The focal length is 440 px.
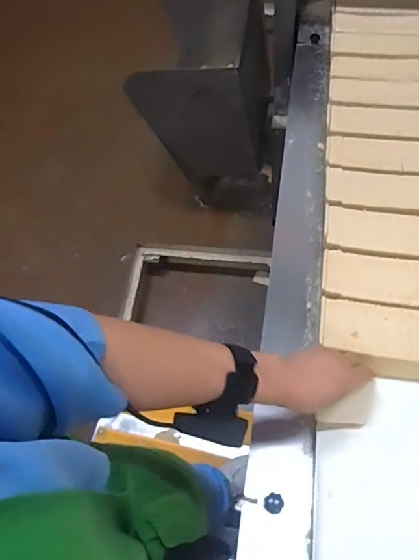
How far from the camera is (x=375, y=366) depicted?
21.17 inches

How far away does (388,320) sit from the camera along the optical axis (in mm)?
563

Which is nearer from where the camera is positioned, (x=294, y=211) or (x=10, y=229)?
(x=294, y=211)

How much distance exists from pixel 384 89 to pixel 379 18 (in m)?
0.29

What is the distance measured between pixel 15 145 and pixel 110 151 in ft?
1.30

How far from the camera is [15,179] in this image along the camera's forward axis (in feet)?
6.67

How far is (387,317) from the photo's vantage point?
1.856 feet

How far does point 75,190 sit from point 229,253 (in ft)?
2.80

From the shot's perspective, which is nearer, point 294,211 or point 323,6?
point 294,211

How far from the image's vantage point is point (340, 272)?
61.2 cm

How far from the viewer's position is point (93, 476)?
0.29m

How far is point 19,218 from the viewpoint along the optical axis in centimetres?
207.7

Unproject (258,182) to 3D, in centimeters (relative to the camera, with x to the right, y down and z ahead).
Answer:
(20.9, -41.1, 184.0)

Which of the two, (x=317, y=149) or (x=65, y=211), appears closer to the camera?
(x=317, y=149)

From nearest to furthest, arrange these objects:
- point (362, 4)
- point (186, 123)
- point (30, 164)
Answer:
1. point (362, 4)
2. point (186, 123)
3. point (30, 164)

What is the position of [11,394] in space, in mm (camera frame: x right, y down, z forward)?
(-114, 66, 272)

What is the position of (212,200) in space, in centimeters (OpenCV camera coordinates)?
(2.0, -34.1, 188.0)

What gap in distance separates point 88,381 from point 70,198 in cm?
187.7

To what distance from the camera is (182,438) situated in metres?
1.31

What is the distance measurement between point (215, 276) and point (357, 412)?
45.53 inches

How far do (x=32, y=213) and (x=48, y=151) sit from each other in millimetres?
281

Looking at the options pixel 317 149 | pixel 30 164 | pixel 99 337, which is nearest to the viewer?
pixel 99 337

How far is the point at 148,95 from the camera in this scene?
1380 millimetres
